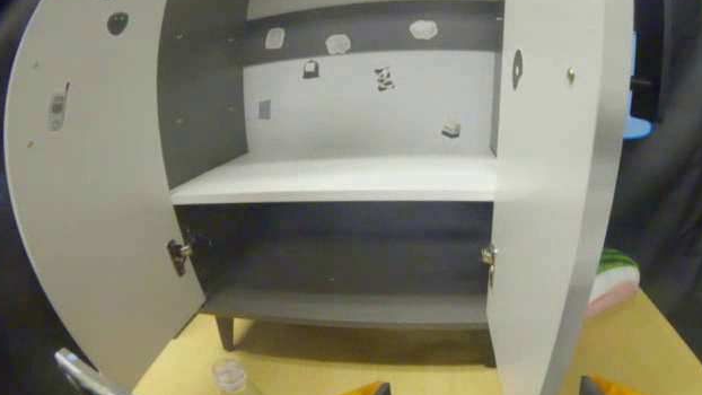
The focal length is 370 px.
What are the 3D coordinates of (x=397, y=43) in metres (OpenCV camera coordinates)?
(0.062, -0.320, 0.607)

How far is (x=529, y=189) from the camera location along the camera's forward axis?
24.1cm

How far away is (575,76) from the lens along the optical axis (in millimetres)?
148

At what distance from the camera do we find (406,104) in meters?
0.636

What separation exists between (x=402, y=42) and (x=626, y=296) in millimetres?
727

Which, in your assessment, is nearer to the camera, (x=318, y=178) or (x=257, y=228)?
(x=318, y=178)

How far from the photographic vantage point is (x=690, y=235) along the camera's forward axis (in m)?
0.616

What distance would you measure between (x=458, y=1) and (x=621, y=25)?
0.558 metres

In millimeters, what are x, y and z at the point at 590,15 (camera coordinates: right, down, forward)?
(98, -103, 121)

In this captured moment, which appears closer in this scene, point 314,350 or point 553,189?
point 553,189

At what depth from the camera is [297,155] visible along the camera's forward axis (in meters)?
0.671

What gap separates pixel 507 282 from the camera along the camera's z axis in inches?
12.61

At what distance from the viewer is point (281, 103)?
692mm

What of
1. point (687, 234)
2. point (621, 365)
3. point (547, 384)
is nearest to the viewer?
point (547, 384)

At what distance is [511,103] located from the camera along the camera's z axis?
1.002 ft

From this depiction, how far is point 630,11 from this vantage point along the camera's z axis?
103 millimetres

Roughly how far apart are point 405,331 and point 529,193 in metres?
0.493

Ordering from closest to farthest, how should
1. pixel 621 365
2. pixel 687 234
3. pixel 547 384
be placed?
1. pixel 547 384
2. pixel 621 365
3. pixel 687 234

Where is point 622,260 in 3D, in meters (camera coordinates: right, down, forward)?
(0.501, 0.128, 0.525)

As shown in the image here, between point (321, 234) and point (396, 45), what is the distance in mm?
449

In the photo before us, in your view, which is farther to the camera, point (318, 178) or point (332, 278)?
point (332, 278)

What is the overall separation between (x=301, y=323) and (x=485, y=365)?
31.5 centimetres

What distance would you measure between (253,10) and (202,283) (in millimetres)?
596
